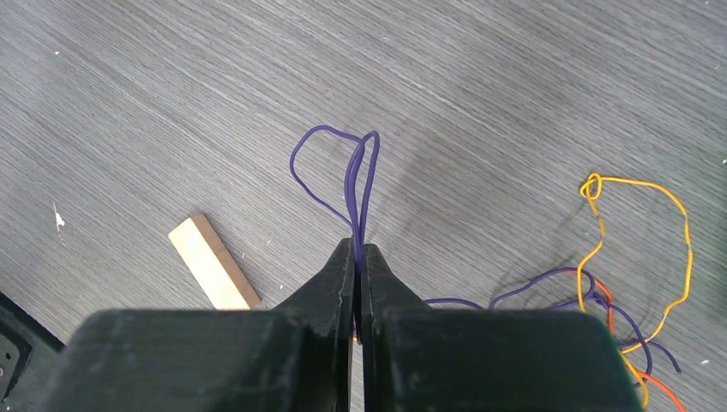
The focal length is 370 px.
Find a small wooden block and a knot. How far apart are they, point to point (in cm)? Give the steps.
Small wooden block: pixel (228, 289), depth: about 25.0 cm
Knot: pixel (594, 178), depth: about 19.9 cm
Difference in the image plane: about 22.8 cm
Depth difference = 25.0 - 19.9 = 5.1 cm
Total distance = sqrt(difference in the image plane^2 + depth difference^2) = sqrt(22.8^2 + 5.1^2) = 23.4 cm
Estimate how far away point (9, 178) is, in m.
0.301
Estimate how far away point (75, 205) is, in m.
0.289
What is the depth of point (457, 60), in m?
0.206
